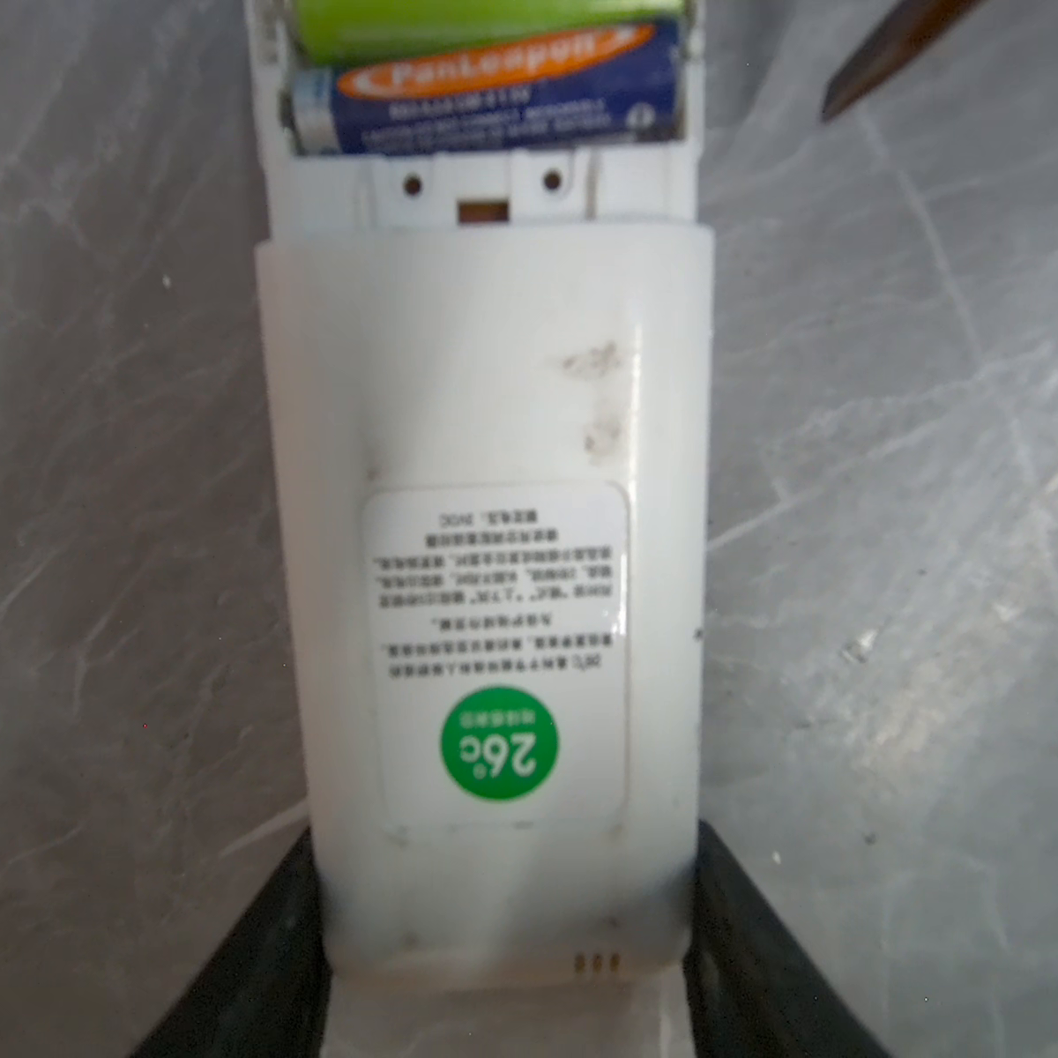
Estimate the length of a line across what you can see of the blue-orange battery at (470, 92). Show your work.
Real size ≈ 4.3 cm
Opposite edges: (291, 106), (679, 77)
Size in pixels = √((679 - 291)² + (106 - 77)²) = 389 px
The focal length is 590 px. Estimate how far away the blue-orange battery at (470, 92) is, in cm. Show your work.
Distance = focal length × real size / size in pixels = 590 × 4.3 / 389 = 6.5 cm
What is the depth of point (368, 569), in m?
0.071
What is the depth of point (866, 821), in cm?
9.0
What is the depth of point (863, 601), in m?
0.084
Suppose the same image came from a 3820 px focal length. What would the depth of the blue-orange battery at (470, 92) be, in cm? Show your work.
Distance = focal length × real size / size in pixels = 3820 × 4.3 / 389 = 42.2 cm
